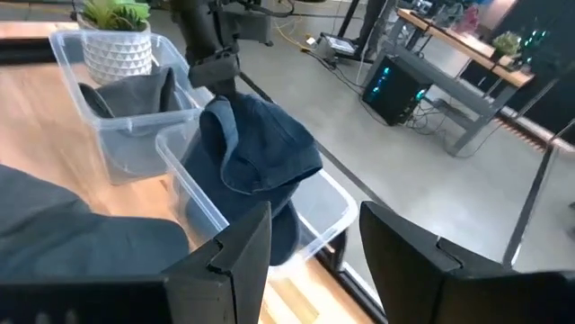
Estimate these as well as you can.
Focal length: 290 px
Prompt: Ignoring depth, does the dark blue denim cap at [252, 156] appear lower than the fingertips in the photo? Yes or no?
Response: No.

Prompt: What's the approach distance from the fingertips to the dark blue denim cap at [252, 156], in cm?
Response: Approximately 31.5 cm.

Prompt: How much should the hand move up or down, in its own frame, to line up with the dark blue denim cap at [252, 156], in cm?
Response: Move 8.8 cm down.

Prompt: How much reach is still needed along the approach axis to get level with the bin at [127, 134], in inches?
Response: The bin at [127, 134] is 11.6 in ahead.

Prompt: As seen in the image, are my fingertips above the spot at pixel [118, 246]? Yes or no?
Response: Yes.

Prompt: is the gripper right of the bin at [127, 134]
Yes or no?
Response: Yes.

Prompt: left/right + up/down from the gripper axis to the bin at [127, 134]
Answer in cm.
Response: Move 24.2 cm left and 4.9 cm down.

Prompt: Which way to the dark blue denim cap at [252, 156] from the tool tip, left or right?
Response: Going by the photo, left.

